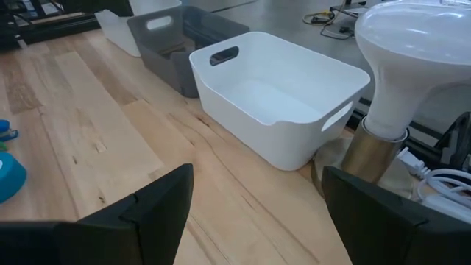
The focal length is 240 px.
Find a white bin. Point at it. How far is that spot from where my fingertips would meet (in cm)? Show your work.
Where the fingertips would meet: at (259, 174), depth ~ 10.9 cm
White bin: at (280, 93), depth ~ 38.7 cm
Ahead = object depth - fingertip depth = 38.7 - 10.9 = 27.8 cm
Right of the fingertips ~ 6.2 cm
Down from the fingertips ~ -8.4 cm
Distance = sqrt(ahead**2 + right**2 + down**2) = sqrt(27.8**2 + 6.2**2 + (-8.4)**2) = 29.7 cm
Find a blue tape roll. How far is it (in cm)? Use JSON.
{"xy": [12, 169], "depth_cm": 25.4}
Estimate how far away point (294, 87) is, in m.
0.365
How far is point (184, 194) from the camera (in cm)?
9.2
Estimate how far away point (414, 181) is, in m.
0.255
